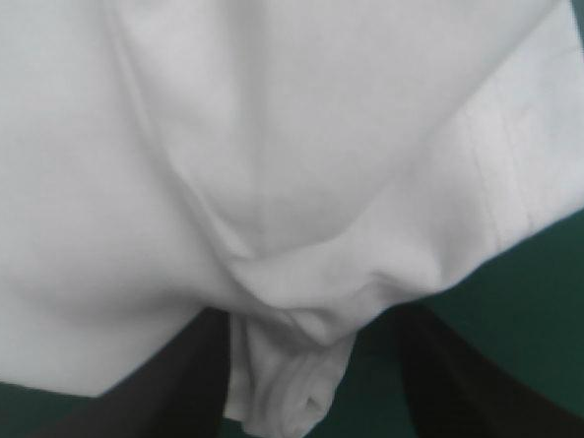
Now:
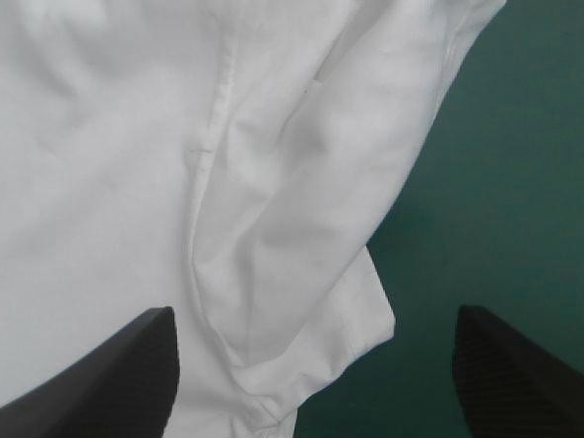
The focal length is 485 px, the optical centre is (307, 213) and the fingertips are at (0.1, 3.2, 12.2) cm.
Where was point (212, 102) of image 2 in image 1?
out of view
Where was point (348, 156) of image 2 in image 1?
out of view
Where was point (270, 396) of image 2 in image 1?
[309, 309]
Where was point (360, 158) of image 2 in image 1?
out of view
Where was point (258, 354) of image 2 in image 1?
[285, 234]
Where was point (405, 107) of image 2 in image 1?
out of view
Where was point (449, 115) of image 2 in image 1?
out of view
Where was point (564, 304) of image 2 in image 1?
out of view
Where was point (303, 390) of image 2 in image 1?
[379, 301]
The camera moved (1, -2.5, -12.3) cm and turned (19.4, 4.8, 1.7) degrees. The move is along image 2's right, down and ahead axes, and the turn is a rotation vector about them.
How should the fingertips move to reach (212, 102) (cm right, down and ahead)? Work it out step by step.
In image 1: out of view, so can't triangulate
Estimated depth ≈ 20.9 cm
Right of the camera = (x - centre x) * depth / focal length = (212 - 307) * 20.9 / 485 = -4.1 cm
Down from the camera = (y - centre y) * depth / focal length = (102 - 213) * 20.9 / 485 = -4.8 cm
Offset = (right, down, depth) - fingertips = (-4.1, -4.8, 20.9) - (0.1, 3.2, 12.2) = (-4.2, -8.0, 8.7) cm
If I closed now, would that point be between the fingertips? no
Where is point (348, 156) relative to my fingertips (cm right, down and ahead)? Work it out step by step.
In image 1: out of view, so can't triangulate
Estimated depth ≈ 19.0 cm
Right of the camera = (x - centre x) * depth / focal length = (348 - 307) * 19.0 / 485 = 1.6 cm
Down from the camera = (y - centre y) * depth / focal length = (156 - 213) * 19.0 / 485 = -2.2 cm
Offset = (right, down, depth) - fingertips = (1.6, -2.2, 19.0) - (0.1, 3.2, 12.2) = (1.5, -5.4, 6.8) cm
If I closed now, would that point be between the fingertips? no
